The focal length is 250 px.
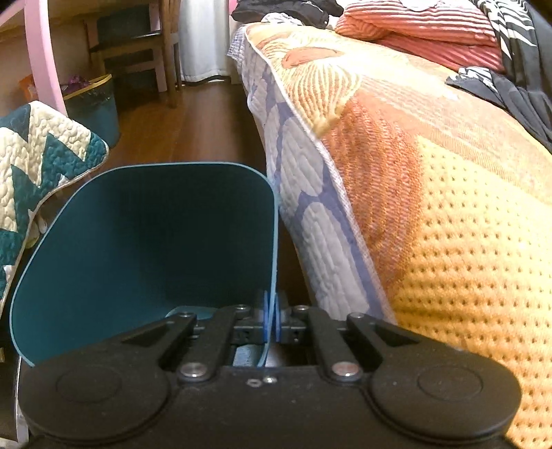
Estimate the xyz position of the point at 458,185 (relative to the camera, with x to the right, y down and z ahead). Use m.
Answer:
(0.074, -0.019, 0.080)

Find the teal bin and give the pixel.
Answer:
[145,242]

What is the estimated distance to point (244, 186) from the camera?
20.5cm

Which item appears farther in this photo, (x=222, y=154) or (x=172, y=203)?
(x=222, y=154)

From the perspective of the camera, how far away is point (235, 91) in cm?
124.4

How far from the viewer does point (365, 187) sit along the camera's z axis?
11.8cm

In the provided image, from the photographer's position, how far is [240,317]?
0.10m

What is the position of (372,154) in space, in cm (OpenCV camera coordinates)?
(5.0, -4.0, 11.5)

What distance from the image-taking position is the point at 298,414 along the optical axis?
0.137 feet

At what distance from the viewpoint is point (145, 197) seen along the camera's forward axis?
23.2 cm

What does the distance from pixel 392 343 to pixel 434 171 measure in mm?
69

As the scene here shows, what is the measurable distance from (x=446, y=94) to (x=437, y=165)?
125 millimetres

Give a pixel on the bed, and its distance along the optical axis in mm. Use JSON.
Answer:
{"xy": [431, 207], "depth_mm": 84}

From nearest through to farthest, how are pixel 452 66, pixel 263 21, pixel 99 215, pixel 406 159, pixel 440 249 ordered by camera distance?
pixel 440 249 → pixel 406 159 → pixel 99 215 → pixel 452 66 → pixel 263 21

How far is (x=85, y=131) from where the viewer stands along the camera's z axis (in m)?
0.43

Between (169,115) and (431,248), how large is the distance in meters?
1.23

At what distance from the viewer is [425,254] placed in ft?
0.27

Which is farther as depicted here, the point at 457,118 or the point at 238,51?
the point at 238,51

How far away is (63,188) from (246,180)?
1.791 ft
